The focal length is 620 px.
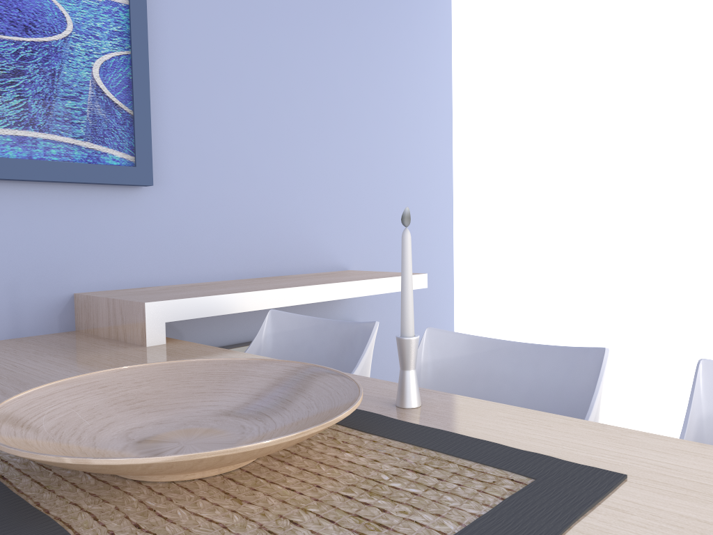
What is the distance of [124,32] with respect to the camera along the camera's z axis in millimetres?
2031

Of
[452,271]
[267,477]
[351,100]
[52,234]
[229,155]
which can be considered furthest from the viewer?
[452,271]

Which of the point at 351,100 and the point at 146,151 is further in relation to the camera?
the point at 351,100

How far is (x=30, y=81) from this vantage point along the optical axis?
1.83 meters

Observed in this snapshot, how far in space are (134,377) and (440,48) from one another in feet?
9.55

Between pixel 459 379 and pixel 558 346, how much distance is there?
9.8 inches

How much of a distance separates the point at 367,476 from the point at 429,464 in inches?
3.5

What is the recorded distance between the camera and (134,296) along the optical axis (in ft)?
6.13

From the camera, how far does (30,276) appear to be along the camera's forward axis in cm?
190

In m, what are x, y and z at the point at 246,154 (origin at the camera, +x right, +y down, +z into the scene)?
(-0.44, -0.46, 2.49)

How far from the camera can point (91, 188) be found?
2034 millimetres

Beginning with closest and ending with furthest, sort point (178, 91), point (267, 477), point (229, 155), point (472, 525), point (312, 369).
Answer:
1. point (472, 525)
2. point (267, 477)
3. point (312, 369)
4. point (178, 91)
5. point (229, 155)

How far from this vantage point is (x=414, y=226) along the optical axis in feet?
10.9

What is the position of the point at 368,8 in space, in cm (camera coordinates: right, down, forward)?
(6, -126, 300)

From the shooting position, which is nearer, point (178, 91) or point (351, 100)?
point (178, 91)

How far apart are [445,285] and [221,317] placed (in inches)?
60.1

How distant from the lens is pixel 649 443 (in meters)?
0.87

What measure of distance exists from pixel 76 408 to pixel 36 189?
1235mm

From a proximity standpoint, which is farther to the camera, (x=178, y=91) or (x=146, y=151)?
(x=178, y=91)

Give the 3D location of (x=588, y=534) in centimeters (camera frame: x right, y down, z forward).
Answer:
(23, 27, 62)

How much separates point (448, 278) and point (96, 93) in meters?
2.19

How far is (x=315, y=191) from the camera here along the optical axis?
2.77 m

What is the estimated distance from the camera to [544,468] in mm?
780
